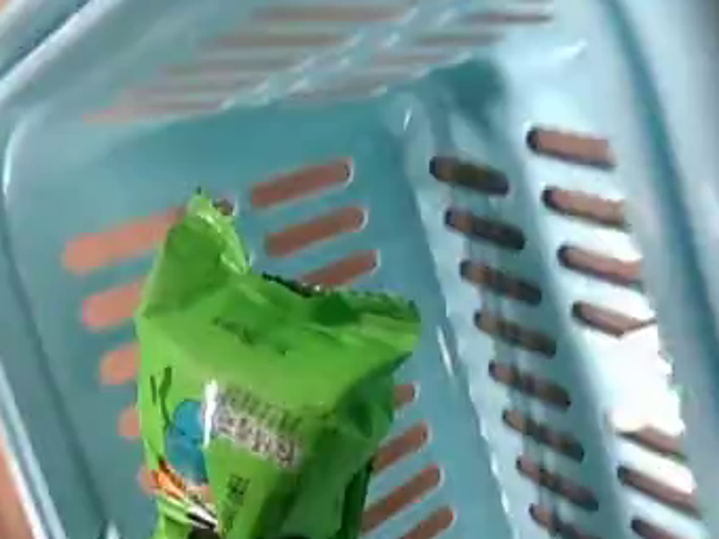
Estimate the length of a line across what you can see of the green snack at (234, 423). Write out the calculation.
True size ≈ 4.5 cm
Endpoints: (138, 396), (368, 461)
Apparent size = √((368 − 138)² + (461 − 396)²) = 239 px
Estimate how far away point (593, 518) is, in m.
0.327
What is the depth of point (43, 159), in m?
0.235
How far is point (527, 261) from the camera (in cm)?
31.1
